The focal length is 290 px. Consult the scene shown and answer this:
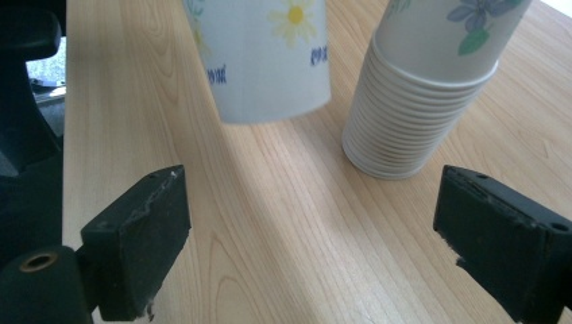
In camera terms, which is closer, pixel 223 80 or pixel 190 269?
pixel 223 80

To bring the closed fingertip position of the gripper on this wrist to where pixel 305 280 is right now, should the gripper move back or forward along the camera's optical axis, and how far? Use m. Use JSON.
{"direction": "forward", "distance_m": 0.080}

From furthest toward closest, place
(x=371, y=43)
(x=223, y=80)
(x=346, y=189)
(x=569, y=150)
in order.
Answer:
(x=569, y=150)
(x=346, y=189)
(x=371, y=43)
(x=223, y=80)

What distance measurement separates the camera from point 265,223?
0.700 ft

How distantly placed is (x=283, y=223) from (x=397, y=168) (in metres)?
0.095

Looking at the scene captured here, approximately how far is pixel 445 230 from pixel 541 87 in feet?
1.033

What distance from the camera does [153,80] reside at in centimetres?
29.5

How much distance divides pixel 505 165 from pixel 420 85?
0.151 m

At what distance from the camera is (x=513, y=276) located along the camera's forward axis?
68 millimetres

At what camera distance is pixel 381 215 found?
218mm

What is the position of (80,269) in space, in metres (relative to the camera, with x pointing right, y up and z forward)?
(-0.043, -0.022, 0.061)

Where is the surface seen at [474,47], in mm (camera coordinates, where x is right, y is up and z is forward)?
(90, 55, 138)

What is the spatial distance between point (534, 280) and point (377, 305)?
0.138 m

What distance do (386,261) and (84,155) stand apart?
253 mm

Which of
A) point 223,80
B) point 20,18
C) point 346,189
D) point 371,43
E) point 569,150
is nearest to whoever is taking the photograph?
point 223,80

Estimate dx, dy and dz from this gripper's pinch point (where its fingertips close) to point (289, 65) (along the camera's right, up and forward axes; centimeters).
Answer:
(-0.7, 4.6, 0.3)

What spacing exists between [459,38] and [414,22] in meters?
0.022

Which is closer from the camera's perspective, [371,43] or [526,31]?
[371,43]

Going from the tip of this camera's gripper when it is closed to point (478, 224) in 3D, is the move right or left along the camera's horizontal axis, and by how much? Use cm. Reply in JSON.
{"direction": "right", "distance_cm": 4.3}

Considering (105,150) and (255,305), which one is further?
(105,150)

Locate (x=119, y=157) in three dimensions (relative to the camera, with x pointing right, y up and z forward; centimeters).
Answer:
(-13.8, 0.5, 24.4)

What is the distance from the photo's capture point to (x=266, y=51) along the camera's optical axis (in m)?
0.112

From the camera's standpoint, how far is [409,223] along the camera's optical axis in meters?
0.215

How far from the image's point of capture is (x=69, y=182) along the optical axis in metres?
0.230

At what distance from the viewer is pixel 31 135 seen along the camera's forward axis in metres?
0.419

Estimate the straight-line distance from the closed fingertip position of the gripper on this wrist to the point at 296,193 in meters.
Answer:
0.115

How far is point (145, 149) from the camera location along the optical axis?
24.8 centimetres
